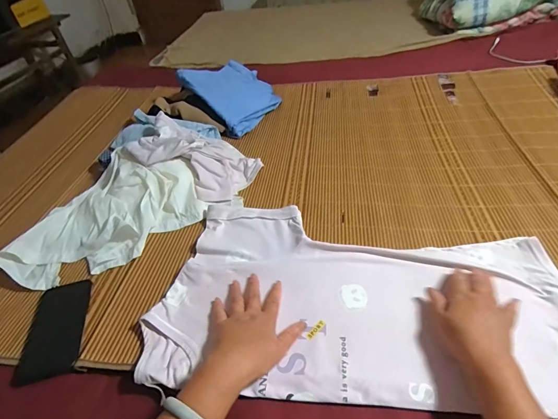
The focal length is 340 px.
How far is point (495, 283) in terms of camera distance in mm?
509

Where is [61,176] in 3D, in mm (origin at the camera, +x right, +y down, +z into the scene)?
(-566, -86, 877)

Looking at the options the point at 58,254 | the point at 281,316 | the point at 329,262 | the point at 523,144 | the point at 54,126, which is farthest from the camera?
the point at 54,126

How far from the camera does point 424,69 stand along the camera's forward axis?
1.199 meters

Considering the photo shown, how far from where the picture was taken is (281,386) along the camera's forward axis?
1.408ft

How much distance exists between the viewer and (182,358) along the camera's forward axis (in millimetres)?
462

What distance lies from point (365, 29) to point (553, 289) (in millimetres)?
1442

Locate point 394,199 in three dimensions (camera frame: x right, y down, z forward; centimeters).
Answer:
(23.9, -2.1, 69.8)

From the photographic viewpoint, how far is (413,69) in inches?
47.78

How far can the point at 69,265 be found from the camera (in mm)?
623

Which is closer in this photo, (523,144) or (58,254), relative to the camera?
(58,254)

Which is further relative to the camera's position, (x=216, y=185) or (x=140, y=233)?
(x=216, y=185)

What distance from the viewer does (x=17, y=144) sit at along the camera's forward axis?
3.053 feet

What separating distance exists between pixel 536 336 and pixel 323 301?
0.289m

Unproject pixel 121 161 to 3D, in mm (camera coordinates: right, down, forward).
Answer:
(-350, -108, 750)

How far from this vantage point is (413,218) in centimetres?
65.3

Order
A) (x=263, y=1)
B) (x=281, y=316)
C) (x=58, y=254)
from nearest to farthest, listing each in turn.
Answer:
(x=281, y=316)
(x=58, y=254)
(x=263, y=1)

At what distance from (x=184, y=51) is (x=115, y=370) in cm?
146.3

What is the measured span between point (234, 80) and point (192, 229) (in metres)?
0.584

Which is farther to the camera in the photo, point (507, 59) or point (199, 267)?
point (507, 59)

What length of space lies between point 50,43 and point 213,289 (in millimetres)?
2231

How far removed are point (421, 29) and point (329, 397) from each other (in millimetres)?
1569

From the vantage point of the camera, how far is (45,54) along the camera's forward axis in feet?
6.677
